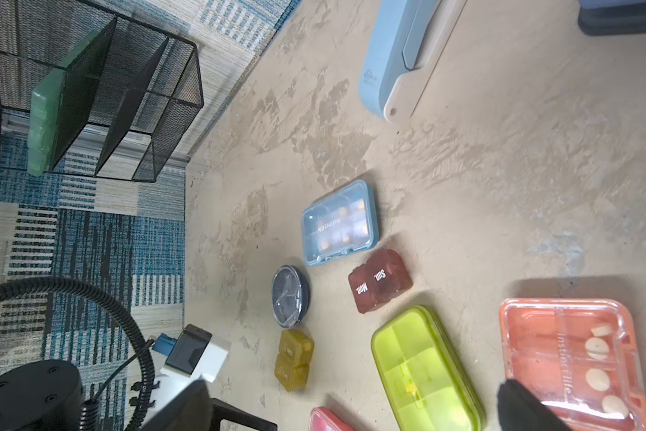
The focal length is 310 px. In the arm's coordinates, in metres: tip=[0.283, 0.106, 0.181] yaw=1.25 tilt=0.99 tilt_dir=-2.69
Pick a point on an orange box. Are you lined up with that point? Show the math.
Orange box: at (572, 368)
Where the gripper would land, going straight down: (532, 342)
Offset right in the image ~ 0.021 m
Offset up in the image ~ -0.012 m
Image right, in the arm's axes = (cos(yaw), sin(yaw)) = (cos(1.25), sin(1.25)) = (0.315, 0.949)
Image up, in the arm's axes = (-sin(yaw), cos(yaw)) = (-0.949, 0.315)
Move = offset right * image right + offset up * image up = 0.021 * (0.315, 0.949) + (-0.012) * (-0.949, 0.315) = (0.018, 0.016) m
New position = tip + move = (0.283, 0.106) + (0.018, 0.016) = (0.301, 0.122) m
Distance to move = sqrt(0.018**2 + 0.016**2) = 0.024 m
Lined up (within 0.02 m)? 0.024 >= 0.02, so no
